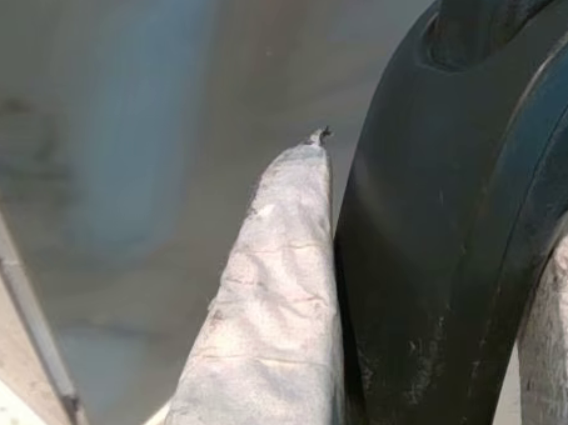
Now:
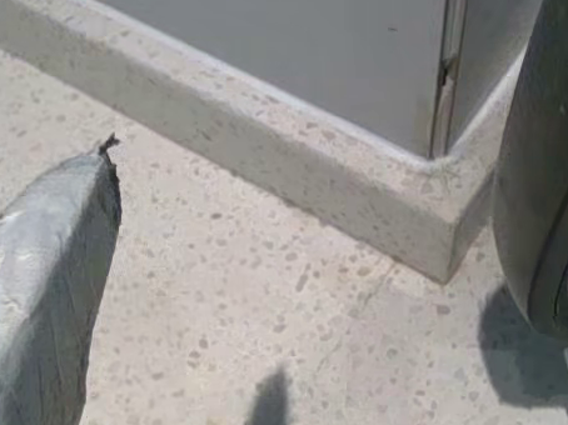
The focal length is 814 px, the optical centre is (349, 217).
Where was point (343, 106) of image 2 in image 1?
[26, 400]
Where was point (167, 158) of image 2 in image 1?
out of view
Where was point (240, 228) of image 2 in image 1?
out of view
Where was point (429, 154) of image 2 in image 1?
out of view
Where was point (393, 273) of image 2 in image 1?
out of view
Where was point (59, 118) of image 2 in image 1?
out of view
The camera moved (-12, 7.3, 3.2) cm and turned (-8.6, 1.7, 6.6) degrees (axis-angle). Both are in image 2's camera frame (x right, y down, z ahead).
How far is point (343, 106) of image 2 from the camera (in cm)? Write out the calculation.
Match in image 1: (26, 400)
Lens distortion: small
With the camera's turn undone = (26, 400) rotated by (8.6, -1.7, -6.6) degrees = (22, 313)
Shift in x = 22 - 343 = -321 px
Pixels from centre = 22 - 349 = -327 px
Depth = (focal length * move right - pixels from centre * move ahead) / shift = (814 * (-12) - (-327) * 3.2) / (-321) = (-9768 - (-1046.4)) / (-321) = -8721.6 / (-321) = 27.2 cm
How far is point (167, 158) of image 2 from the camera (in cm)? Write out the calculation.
Match in image 1: out of view, so can't triangulate
Depth: about 32.2 cm
